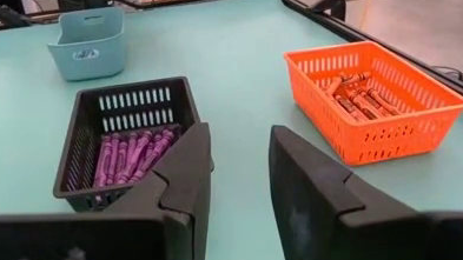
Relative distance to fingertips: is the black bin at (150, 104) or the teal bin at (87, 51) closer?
the black bin
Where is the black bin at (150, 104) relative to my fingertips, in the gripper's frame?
left: 2.7 inches; down: 4.4 inches; forward: 10.7 inches
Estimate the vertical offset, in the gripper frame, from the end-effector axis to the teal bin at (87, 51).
down: 3.7 inches
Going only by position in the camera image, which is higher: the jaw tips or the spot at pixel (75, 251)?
the jaw tips
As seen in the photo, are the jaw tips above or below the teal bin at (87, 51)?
below
